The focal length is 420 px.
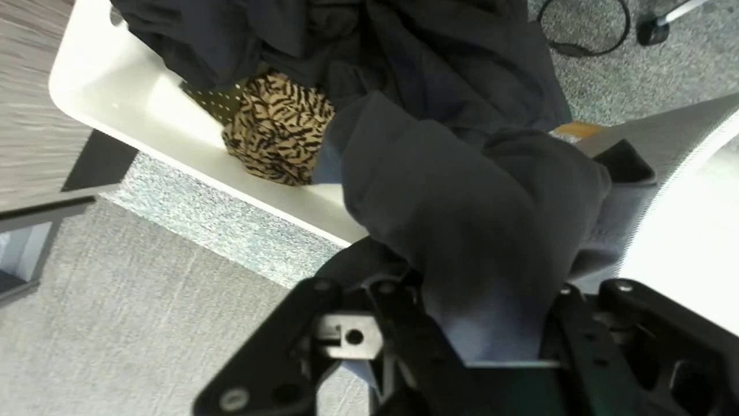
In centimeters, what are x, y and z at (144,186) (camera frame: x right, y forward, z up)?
(-72.3, 134.8, 7.7)

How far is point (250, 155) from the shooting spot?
0.533 meters

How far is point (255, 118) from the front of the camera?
1.666ft

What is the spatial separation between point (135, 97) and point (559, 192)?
543 mm

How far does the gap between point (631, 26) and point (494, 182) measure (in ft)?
4.781

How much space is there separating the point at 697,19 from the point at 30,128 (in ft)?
5.608

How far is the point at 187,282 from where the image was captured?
1411 mm

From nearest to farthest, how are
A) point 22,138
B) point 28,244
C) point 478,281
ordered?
point 478,281 < point 22,138 < point 28,244

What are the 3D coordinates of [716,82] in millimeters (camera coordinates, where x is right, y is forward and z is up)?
(1054, 1295, 391)

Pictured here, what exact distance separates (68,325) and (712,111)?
178.0cm

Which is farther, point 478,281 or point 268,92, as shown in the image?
point 268,92

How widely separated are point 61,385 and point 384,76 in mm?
1691

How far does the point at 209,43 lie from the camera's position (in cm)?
39.0

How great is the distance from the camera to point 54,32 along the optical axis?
70.1cm

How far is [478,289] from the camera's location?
4.73 inches

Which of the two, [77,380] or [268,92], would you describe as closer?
[268,92]

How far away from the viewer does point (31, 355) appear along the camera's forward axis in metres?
1.461

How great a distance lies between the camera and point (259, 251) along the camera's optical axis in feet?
4.559

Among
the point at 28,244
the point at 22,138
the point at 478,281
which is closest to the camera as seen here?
the point at 478,281

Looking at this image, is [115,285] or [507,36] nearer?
[507,36]

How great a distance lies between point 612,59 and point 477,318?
1.437 m

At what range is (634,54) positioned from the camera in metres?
1.275

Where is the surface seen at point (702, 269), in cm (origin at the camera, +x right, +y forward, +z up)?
(63.5, 81.2, -11.3)
